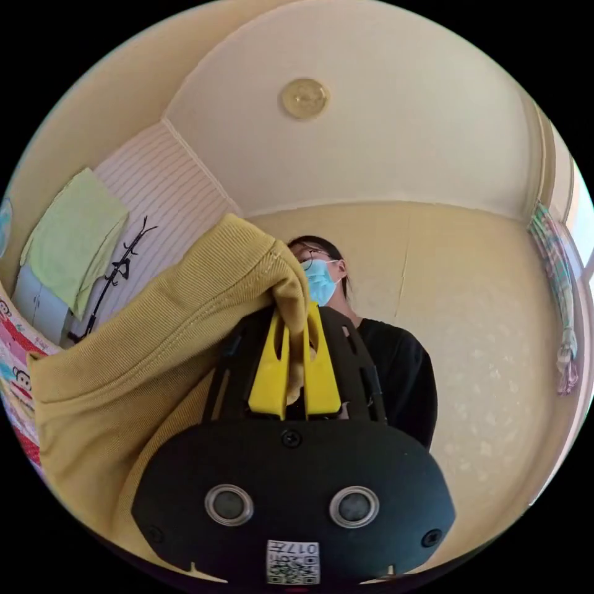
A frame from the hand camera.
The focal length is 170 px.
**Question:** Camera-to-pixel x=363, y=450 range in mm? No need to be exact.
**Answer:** 42

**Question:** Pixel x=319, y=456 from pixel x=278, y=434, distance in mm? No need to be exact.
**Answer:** 15

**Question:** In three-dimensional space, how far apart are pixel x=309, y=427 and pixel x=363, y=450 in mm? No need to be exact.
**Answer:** 20

